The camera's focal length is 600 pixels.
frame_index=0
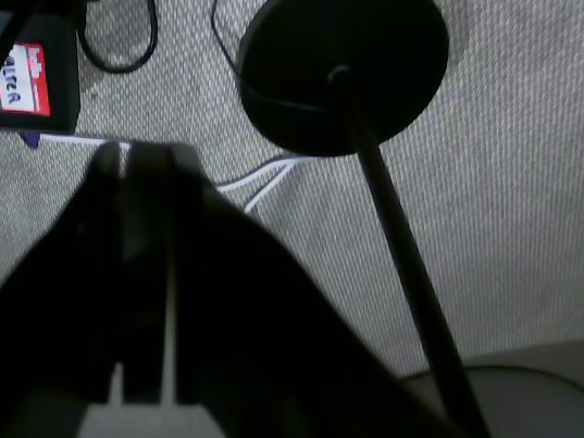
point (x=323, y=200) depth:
681 millimeters
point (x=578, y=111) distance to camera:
656 millimeters
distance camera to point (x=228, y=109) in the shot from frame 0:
591 millimeters
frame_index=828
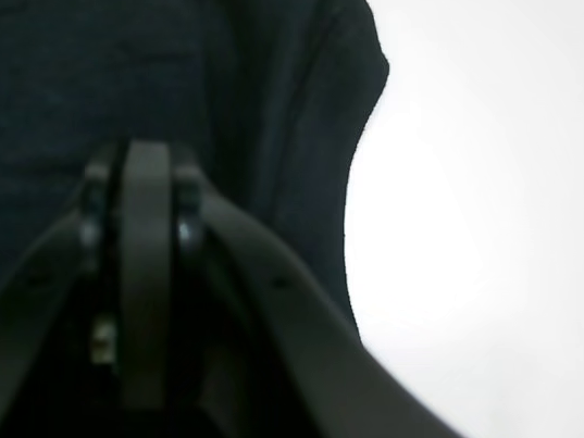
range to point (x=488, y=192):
204 millimeters
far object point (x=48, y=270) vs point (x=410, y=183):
Point (x=410, y=183)
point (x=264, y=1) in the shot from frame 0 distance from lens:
530 millimeters
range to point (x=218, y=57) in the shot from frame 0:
554 millimeters
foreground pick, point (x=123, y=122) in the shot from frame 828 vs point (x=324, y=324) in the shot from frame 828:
Point (x=324, y=324) in the shot from frame 828
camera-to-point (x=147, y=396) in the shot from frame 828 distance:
94 millimeters
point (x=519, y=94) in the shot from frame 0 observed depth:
631 millimeters
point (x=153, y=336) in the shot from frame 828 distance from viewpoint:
92 millimeters
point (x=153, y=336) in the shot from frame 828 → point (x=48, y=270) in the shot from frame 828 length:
20 millimeters
